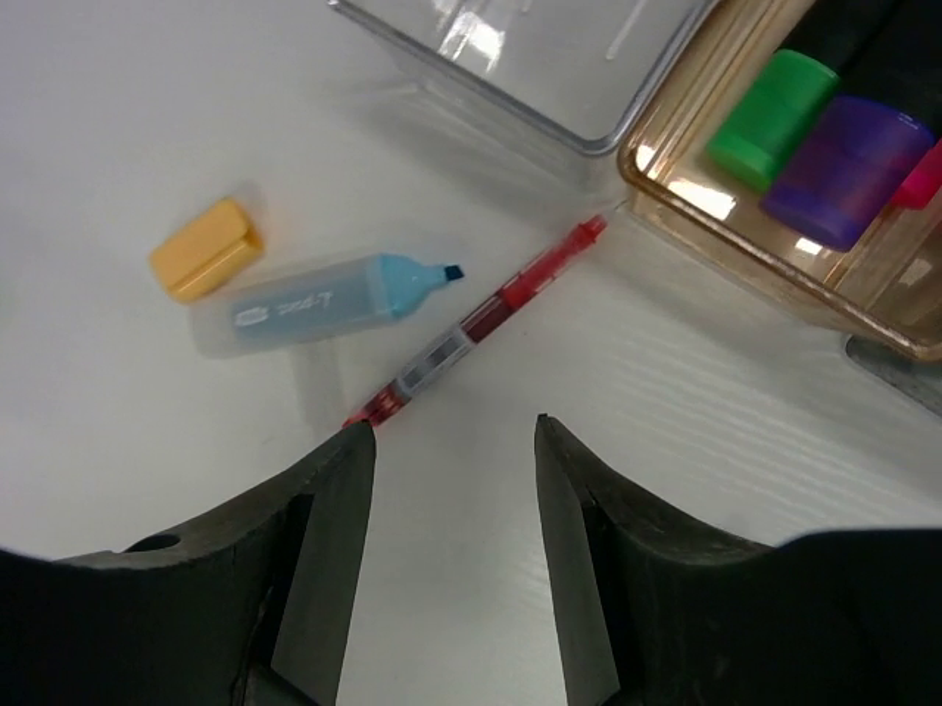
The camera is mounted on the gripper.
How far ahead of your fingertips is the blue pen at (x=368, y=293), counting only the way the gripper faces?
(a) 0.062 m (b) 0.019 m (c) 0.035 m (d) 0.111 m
a
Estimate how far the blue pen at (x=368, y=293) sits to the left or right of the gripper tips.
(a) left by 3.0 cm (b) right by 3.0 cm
a
